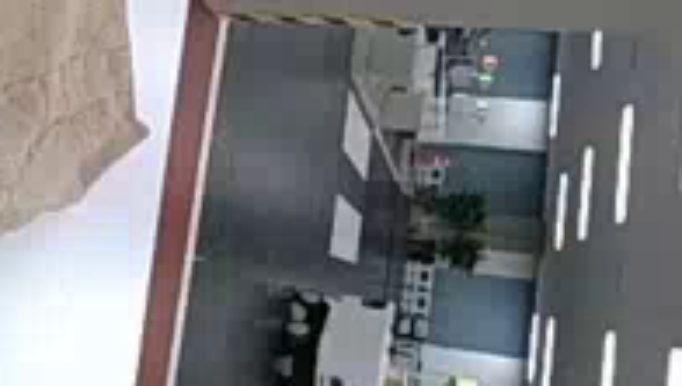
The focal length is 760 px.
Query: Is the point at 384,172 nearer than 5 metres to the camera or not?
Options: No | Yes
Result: No
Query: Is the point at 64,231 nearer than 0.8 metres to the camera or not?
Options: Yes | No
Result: Yes
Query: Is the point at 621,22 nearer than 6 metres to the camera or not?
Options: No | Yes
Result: Yes
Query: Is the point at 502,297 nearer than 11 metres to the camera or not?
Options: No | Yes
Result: No
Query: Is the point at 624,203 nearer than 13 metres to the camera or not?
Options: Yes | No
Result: Yes
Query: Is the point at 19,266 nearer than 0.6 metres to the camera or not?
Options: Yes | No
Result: Yes
